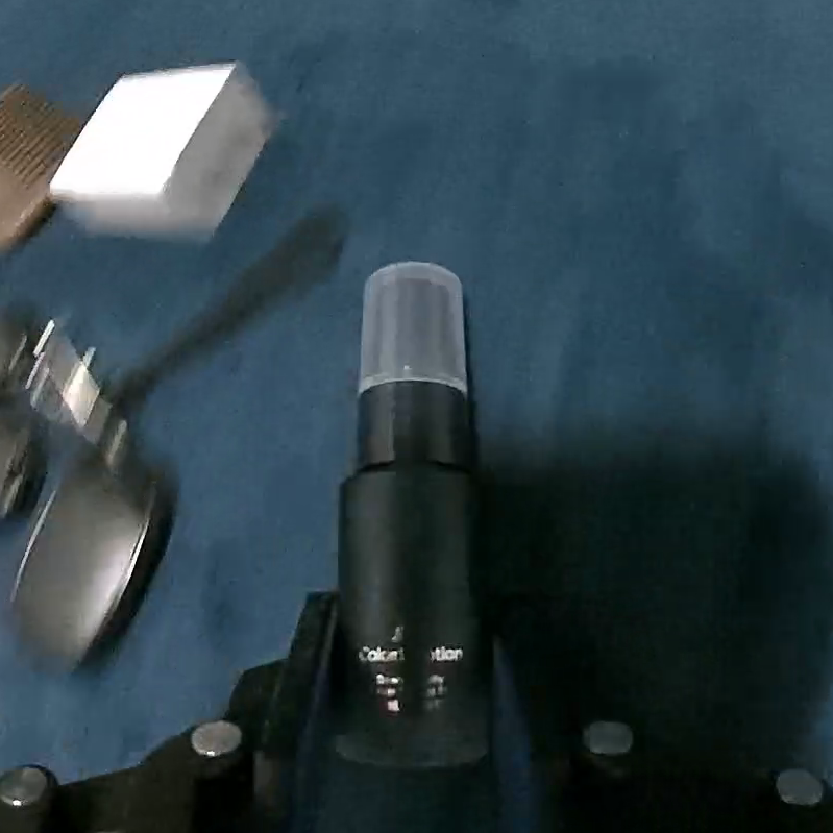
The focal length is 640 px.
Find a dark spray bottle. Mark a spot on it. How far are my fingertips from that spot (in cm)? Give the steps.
Where the fingertips would meet: at (408, 645), depth ~ 12.9 cm
Dark spray bottle: at (414, 532), depth ~ 10.4 cm
Ahead = object depth - fingertip depth = 10.4 - 12.9 = -2.5 cm
Right of the fingertips ~ 0.1 cm
Down from the fingertips ~ -2.6 cm
Straight-line distance = sqrt(ahead**2 + right**2 + down**2) = sqrt((-2.5)**2 + 0.1**2 + (-2.6)**2) = 3.6 cm
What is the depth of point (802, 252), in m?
0.115
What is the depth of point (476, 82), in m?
0.141
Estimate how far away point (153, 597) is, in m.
0.134
